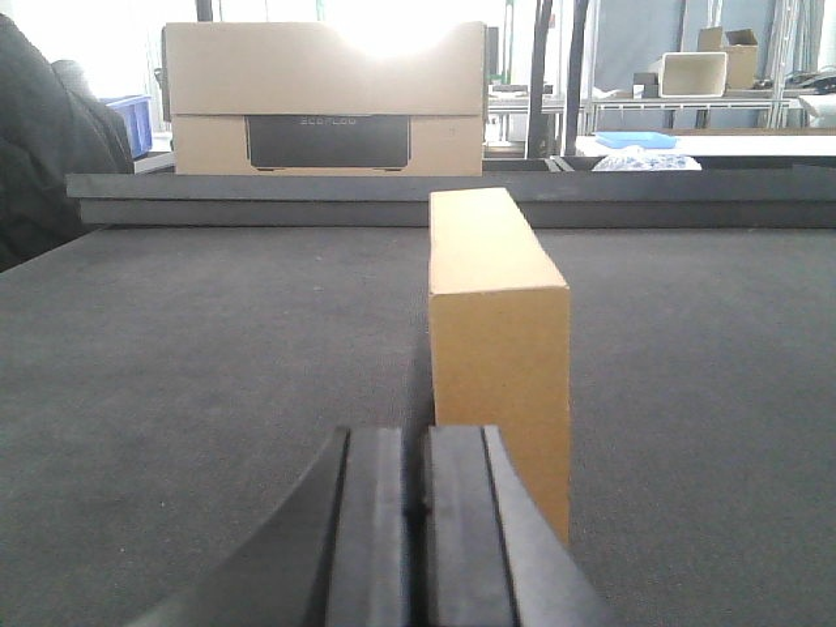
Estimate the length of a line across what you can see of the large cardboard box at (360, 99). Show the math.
Physical span ≈ 48.2 cm
Opposite edges: (169, 99), (483, 99)
Span in the image = 483 - 169 = 314 px
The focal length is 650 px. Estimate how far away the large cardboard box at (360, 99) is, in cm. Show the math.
Distance from the camera = focal length · physical span / span in the image = 650 · 48.2 / 314 = 99.8 cm
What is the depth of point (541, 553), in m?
0.085
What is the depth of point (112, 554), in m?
0.337
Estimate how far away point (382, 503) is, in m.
0.093
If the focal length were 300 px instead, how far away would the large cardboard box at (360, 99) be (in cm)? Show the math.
Distance from the camera = focal length · physical span / span in the image = 300 · 48.2 / 314 = 46.1 cm
